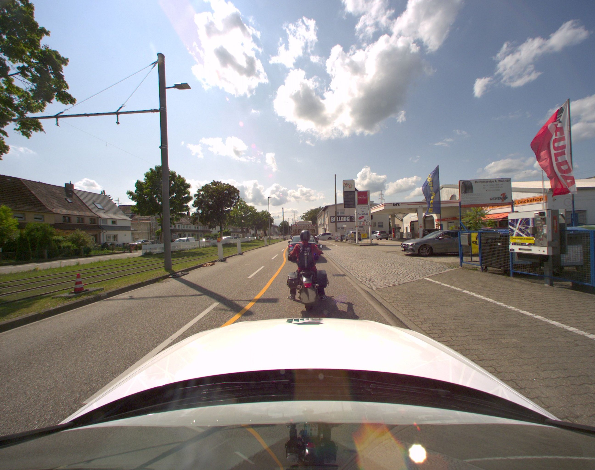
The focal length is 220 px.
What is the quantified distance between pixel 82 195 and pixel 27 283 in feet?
130

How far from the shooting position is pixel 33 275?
10932mm

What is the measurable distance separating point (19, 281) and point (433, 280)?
16.4m

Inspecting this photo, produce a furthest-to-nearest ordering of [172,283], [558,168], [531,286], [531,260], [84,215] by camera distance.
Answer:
[84,215] → [558,168] → [172,283] → [531,260] → [531,286]

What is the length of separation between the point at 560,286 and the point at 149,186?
102 feet

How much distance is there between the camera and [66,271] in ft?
40.4

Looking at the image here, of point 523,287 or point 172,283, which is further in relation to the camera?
point 172,283

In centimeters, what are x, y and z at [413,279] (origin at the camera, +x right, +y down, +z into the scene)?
(335, 135, 665)

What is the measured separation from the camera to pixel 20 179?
98.7 ft

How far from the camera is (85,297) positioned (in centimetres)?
592

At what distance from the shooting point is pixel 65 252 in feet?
73.3

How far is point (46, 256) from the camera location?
20.2 metres

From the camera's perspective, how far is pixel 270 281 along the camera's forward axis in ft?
24.1

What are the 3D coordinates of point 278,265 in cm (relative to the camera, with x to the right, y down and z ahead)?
(-120, 159, 1133)

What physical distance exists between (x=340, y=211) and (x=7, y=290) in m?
46.6

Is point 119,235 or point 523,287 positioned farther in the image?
point 119,235

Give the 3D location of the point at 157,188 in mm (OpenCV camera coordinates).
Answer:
(-15366, -4768, 23690)

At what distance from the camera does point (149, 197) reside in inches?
895

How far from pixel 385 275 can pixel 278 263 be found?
20.1 feet

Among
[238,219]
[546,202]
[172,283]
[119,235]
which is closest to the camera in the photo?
[172,283]

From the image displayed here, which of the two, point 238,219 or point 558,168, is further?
point 238,219

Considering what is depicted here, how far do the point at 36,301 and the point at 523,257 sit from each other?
489 inches

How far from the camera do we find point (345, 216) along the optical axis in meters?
49.7
